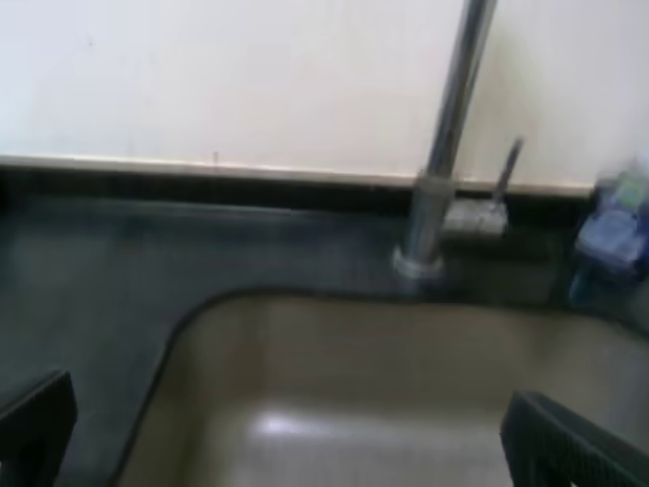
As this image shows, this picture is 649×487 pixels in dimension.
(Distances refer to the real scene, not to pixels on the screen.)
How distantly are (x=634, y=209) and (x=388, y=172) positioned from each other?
8.80 inches

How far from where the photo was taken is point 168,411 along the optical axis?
0.930 feet

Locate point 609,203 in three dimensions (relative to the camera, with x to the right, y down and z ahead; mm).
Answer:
(261, -37, 425)

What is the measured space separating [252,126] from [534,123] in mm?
287

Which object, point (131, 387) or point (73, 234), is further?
point (73, 234)

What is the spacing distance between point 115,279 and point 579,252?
44.0 centimetres

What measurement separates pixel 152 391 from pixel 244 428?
0.074m

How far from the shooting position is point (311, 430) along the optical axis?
12.32 inches

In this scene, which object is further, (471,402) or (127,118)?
(127,118)

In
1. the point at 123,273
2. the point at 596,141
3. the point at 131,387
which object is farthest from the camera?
the point at 596,141

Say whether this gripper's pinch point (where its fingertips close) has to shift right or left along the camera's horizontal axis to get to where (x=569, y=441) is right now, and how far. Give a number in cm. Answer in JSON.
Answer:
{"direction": "right", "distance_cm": 4.9}

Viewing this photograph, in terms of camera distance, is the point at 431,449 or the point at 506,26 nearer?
the point at 431,449

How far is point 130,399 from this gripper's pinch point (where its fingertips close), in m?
0.225

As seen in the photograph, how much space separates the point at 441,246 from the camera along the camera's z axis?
0.441 metres

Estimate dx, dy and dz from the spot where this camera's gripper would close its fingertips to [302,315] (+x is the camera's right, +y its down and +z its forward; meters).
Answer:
(-0.012, 0.028, 0.258)

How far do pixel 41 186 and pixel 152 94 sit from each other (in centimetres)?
16.6

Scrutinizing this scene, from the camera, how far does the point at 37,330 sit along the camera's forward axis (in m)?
0.317

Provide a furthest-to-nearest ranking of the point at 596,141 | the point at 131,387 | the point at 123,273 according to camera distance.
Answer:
1. the point at 596,141
2. the point at 123,273
3. the point at 131,387

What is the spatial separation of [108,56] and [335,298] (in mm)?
322

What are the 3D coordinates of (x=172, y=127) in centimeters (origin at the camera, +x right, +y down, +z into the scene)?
(-16.0, -12.2, 45.4)

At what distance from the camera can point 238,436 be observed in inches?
12.03

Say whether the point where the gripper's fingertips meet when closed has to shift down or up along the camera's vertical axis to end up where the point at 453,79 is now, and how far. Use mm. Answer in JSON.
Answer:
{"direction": "up", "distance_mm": 153}

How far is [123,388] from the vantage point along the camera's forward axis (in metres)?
0.281

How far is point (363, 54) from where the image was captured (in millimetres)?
421

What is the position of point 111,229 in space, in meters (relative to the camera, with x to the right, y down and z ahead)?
(-0.216, -0.014, 0.431)

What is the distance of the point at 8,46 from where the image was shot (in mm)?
412

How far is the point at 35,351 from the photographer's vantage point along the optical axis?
0.991 feet
